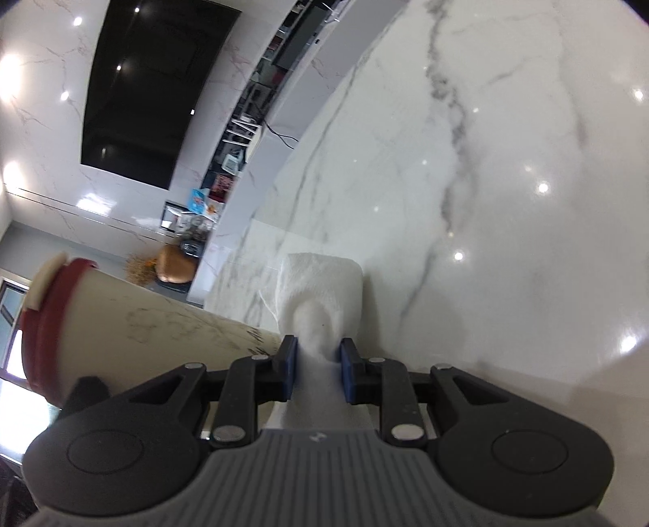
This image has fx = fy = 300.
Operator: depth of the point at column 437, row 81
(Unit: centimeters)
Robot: ~16.2 cm.
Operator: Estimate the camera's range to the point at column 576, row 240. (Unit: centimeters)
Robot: ~7.4 cm.
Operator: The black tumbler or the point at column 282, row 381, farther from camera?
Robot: Not found.
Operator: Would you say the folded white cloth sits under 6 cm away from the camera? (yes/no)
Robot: No.
